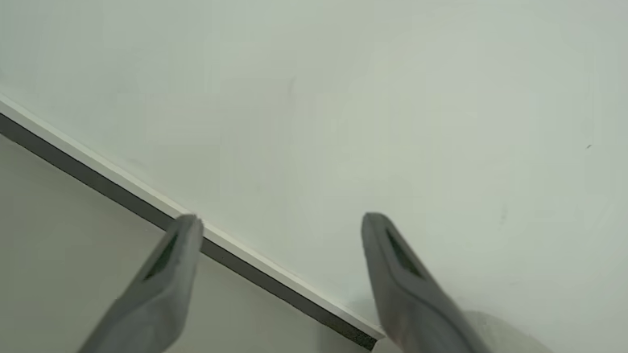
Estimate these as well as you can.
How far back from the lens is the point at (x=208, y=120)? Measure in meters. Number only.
0.608
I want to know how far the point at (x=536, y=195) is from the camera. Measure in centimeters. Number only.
68.6
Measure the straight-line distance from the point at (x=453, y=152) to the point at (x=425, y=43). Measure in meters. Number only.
0.182
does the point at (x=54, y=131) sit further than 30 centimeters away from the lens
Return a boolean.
True
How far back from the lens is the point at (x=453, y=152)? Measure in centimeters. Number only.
64.2
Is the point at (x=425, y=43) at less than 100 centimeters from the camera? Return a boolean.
True
